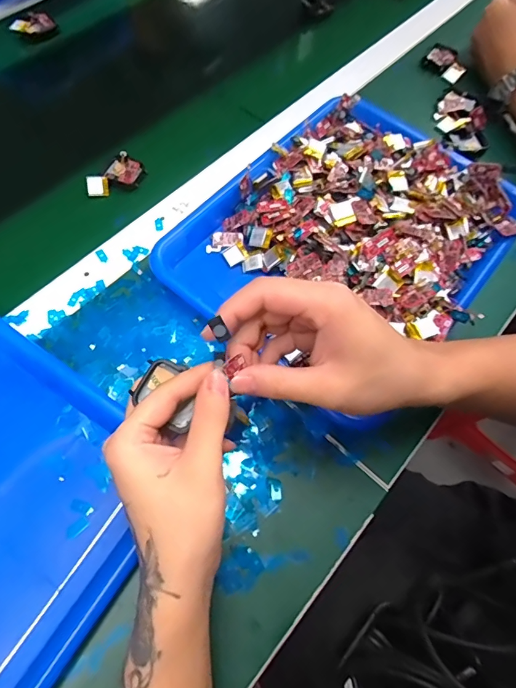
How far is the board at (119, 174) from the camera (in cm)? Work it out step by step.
Edges: (89, 197), (138, 160)
Physical size ≈ 6.7 cm
Size in pixels = √((138 - 89)² + (197 - 160)²) = 61 px
Focal length ≈ 420 px
Distance = focal length × physical size / size in pixels = 420 × 6.7 / 61 = 46.1 cm
